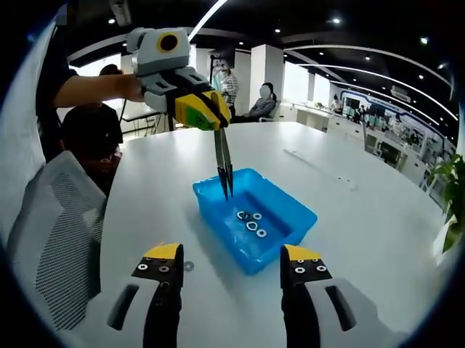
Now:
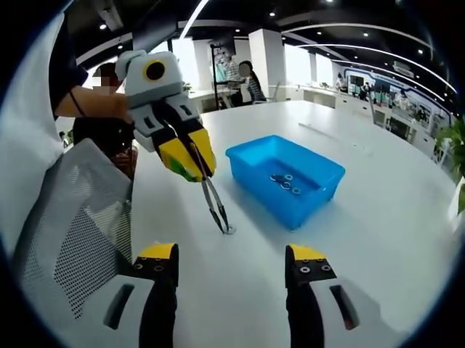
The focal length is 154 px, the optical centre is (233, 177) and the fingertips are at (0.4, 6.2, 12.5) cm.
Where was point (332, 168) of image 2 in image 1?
[303, 214]
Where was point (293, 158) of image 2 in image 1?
[265, 195]
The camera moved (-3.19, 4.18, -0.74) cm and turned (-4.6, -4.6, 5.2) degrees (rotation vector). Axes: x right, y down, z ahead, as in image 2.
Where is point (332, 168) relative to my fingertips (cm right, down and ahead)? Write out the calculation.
Same point in image 1: (303, 214)
Lens distortion: too large to triangulate
Estimated depth ≈ 20.5 cm
Right of the camera ≈ 15.4 cm
Down from the camera ≈ -1.4 cm
Offset = (right, down, depth) - fingertips = (15.4, -1.4, 20.5) - (0.4, 6.2, 12.5) = (15.0, -7.6, 8.0) cm
Would the fingertips close on that exact spot? no
